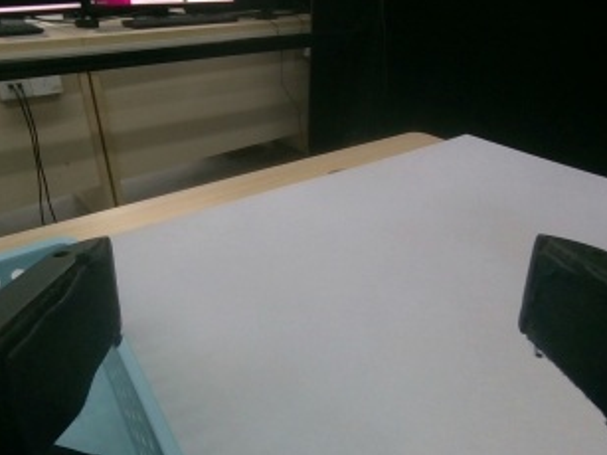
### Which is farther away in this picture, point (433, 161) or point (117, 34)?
point (117, 34)

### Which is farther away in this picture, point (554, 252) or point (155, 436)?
point (155, 436)

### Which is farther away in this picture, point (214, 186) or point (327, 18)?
point (327, 18)

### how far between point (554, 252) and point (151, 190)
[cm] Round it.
about 184 cm

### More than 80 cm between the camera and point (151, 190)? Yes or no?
yes

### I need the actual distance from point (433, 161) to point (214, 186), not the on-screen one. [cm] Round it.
about 31 cm

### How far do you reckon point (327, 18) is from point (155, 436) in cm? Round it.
about 150 cm

